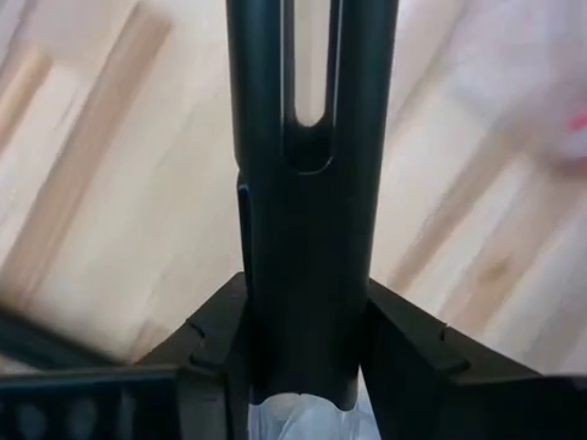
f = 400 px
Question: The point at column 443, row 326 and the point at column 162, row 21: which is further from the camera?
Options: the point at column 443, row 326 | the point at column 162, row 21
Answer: the point at column 162, row 21

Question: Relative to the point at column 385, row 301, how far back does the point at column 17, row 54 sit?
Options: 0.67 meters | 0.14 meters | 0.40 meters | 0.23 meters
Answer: 0.14 meters

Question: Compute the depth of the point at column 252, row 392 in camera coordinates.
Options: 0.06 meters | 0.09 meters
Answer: 0.09 meters

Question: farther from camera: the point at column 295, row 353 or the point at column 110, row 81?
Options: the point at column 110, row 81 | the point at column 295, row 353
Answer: the point at column 110, row 81

